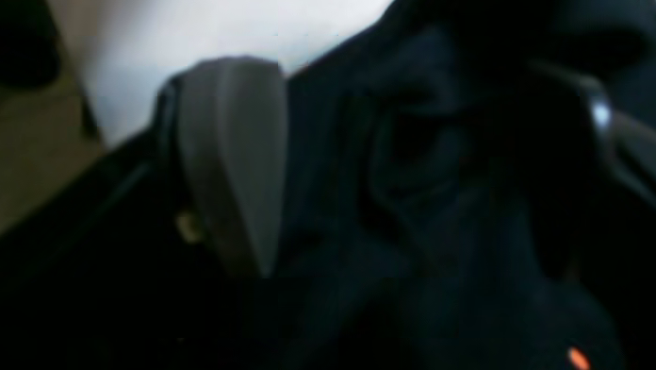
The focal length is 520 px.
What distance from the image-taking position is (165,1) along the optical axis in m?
0.217

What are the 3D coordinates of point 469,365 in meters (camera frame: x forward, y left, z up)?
(0.153, -0.042, -0.053)

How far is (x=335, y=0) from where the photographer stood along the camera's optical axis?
210 mm

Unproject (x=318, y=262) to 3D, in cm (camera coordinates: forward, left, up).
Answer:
(16.5, 0.2, -2.4)

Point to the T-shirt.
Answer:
(455, 248)

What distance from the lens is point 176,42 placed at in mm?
215

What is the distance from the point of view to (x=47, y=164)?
98.3 cm

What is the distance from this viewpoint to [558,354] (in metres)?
0.145

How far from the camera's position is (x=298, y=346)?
0.172 m

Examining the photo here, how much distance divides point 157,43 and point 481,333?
0.541ft

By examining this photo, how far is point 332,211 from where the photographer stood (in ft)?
0.513

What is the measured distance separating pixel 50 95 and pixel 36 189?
0.548ft

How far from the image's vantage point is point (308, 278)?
0.170 m

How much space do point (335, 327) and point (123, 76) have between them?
13.1 cm
